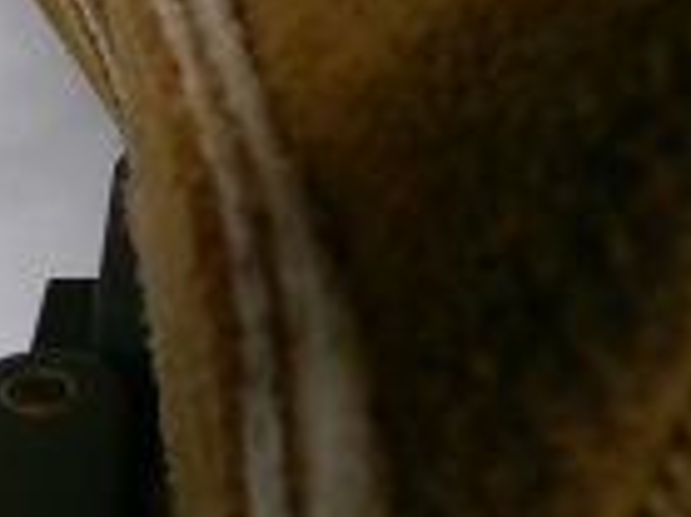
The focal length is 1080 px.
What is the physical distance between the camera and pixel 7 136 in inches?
7.06

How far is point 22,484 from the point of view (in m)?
0.072

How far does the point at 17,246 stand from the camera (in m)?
0.182

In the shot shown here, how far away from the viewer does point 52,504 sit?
7.0 cm

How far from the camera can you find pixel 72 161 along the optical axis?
0.181 m

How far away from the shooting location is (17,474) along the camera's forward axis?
2.85 inches
